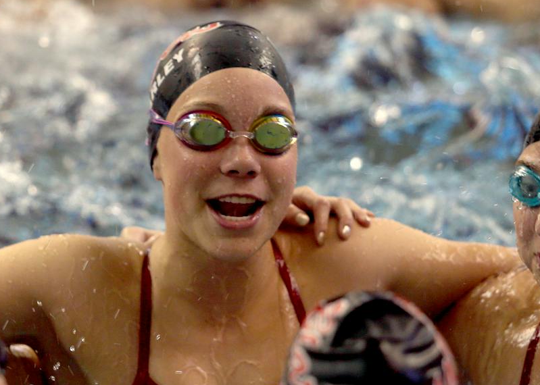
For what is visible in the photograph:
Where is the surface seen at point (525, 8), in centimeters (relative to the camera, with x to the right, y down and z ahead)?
(156, -112, 1442)

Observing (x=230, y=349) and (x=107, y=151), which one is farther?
(x=107, y=151)

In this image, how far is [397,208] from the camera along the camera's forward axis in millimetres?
10138

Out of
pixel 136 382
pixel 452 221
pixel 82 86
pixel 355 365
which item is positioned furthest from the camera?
pixel 82 86

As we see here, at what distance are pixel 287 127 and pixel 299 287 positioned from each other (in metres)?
0.63

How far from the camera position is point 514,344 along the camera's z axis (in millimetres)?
6003

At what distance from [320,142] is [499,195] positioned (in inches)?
55.1

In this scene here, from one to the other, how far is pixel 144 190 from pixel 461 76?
9.47ft

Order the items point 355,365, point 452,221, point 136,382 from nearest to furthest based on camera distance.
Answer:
point 355,365 < point 136,382 < point 452,221

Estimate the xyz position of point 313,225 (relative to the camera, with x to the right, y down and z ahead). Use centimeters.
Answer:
(12, 9, 649)

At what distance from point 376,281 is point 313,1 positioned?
8.33 metres

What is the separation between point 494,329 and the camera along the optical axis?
6.16 metres

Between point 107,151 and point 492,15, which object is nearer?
point 107,151

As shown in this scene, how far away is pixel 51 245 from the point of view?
6.23 m

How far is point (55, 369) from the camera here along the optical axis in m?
6.31

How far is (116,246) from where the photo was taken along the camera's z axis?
21.0ft

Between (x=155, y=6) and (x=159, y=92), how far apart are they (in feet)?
28.7

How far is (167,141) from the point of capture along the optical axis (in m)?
6.01

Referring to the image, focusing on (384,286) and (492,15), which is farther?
(492,15)

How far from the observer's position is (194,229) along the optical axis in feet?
19.3

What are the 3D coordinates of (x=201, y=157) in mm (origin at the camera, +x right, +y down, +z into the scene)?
(-168, -86, 5811)

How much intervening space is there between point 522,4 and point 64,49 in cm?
291

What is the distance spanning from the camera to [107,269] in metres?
6.27
